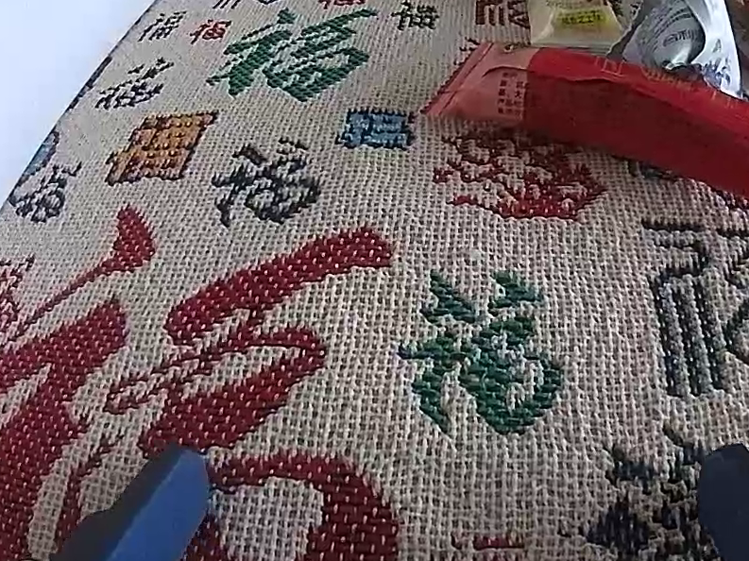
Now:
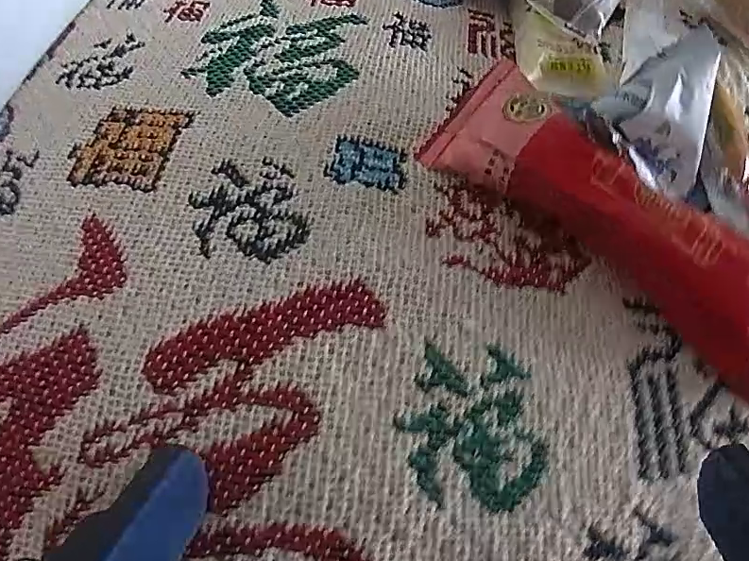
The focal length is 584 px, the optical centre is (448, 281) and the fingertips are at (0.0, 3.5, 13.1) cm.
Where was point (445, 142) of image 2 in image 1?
[448, 98]
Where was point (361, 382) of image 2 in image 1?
[367, 317]
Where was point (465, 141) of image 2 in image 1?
[463, 92]
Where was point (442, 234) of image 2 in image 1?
[450, 179]
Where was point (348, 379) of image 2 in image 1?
[354, 314]
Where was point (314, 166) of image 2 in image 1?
[327, 138]
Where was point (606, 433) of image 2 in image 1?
[628, 350]
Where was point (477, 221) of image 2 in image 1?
[485, 164]
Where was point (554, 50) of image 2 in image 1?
[564, 7]
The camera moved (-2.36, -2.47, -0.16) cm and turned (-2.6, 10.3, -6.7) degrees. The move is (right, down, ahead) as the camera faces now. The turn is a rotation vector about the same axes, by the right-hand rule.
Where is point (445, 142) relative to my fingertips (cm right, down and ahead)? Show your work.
Match in image 1: (448, 98)
Lens distortion: small
Corrected for the turn = (448, 98) rotated by (2.6, -10.3, 6.7) degrees = (365, 61)
Shift in y = 61 - 142 = -81 px
Pixels from centre = 61 - 281 = -220 px
Depth = (focal length * move down - pixels from centre * move ahead) / shift = (584 * (-2.47) - (-220) * (-0.16)) / (-81) = (-1442.48 - 35.2) / (-81) = -1477.68 / (-81) = 18.2 cm
Right of the camera = (x - centre x) * depth / focal length = (445 - 448) * 18.2 / 584 = -0.1 cm
Down from the camera = (y - centre y) * depth / focal length = (142 - 281) * 18.2 / 584 = -4.3 cm
From the fingertips = (right, down, depth) - fingertips = (-0.1, -4.3, 18.2) - (0.0, 3.5, 13.1) = (-0.1, -7.8, 5.1) cm
Between the fingers? no
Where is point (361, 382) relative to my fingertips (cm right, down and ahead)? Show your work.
Match in image 1: (367, 317)
Lens distortion: small
Corrected for the turn = (367, 317) rotated by (2.6, -10.3, 6.7) degrees = (254, 275)
Shift in x = 254 - 361 = -107 px
Pixels from centre = 254 - 448 = -194 px
Depth = (focal length * move right - pixels from centre * move ahead) / shift = (584 * (-2.36) - (-194) * (-0.16)) / (-107) = (-1378.24 - 31.04) / (-107) = -1409.28 / (-107) = 13.2 cm
Right of the camera = (x - centre x) * depth / focal length = (361 - 448) * 13.2 / 584 = -2.0 cm
Down from the camera = (y - centre y) * depth / focal length = (382 - 281) * 13.2 / 584 = 2.3 cm
From the fingertips = (right, down, depth) - fingertips = (-2.0, 2.3, 13.2) - (0.0, 3.5, 13.1) = (-2.0, -1.2, 0.1) cm
Between the fingers? maybe
